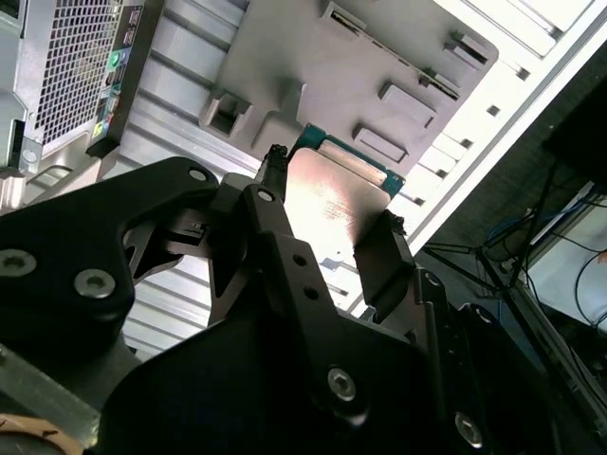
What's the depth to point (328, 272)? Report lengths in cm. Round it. 49 cm
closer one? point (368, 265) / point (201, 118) Point (368, 265)
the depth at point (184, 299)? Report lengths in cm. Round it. 52 cm
